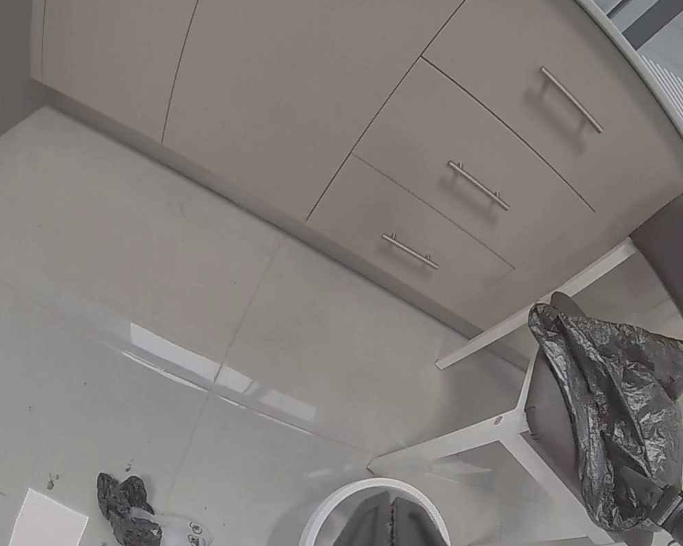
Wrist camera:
Question: Along the viewing direction, how far away is point (x=131, y=203) (millimetres)?
Answer: About 773 mm.

Question: Camera-wise, point (x=492, y=162) or point (x=315, y=199), which is closer?
Answer: Point (x=492, y=162).

Question: Say the depth of point (x=468, y=228). Give it in millimetres.
Answer: About 730 mm.

